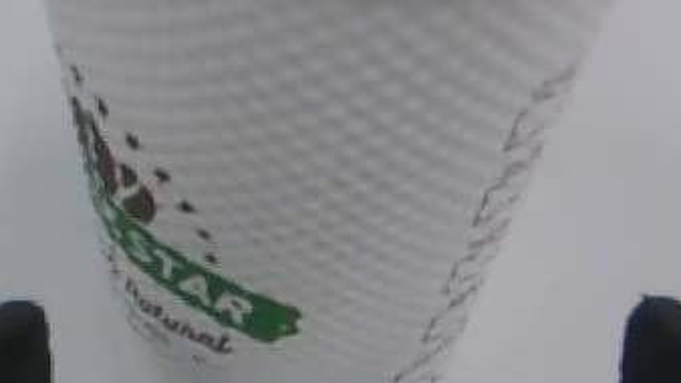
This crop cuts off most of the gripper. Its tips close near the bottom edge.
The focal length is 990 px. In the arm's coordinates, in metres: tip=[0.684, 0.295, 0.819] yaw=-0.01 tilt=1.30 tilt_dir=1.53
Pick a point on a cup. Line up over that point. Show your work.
Cup: at (319, 125)
Spot straight below the gripper: (336, 373)
Offset right in the picture ≈ -0.006 m
Offset up in the picture ≈ 0.002 m
Picture right, in the arm's axes = (cos(yaw), sin(yaw)) = (cos(-0.01), sin(-0.01)) = (1.000, -0.010)
Picture up, in the arm's axes = (-sin(yaw), cos(yaw)) = (0.010, 1.000)
Move = offset right × picture right + offset up × picture up = -0.006 × (1.000, -0.010) + 0.002 × (0.010, 1.000) = (-0.006, 0.002) m
Target = tip + move = (0.684, 0.295) + (-0.006, 0.002) = (0.678, 0.297) m
Length of the move = √((-0.006)² + 0.002²) = 0.006 m
Lined up before moving (within 0.02 m)? 0.006 < 0.02, so yes
